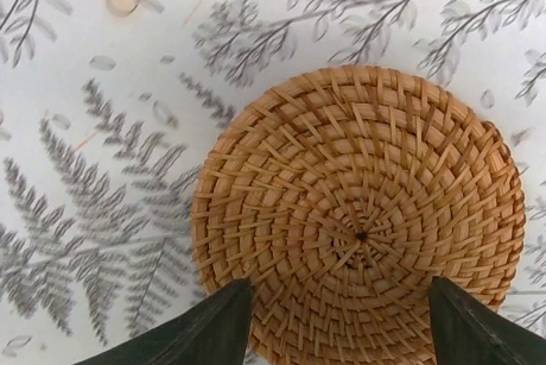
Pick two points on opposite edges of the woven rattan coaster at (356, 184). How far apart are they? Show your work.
True size ≈ 8.1 cm
Edge pixels: (247, 108), (427, 292)
Apparent size = √((427 - 247)² + (292 - 108)²) = 257 px
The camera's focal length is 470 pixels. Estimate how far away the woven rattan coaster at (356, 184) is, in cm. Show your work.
Depth = focal length · true size / apparent size = 470 · 8.1 / 257 = 14.8 cm
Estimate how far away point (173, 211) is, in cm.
15.1
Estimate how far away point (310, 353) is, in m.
0.161
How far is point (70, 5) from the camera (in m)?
0.134
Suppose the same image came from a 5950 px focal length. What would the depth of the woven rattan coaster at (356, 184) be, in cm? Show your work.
Depth = focal length · true size / apparent size = 5950 · 8.1 / 257 = 187.5 cm
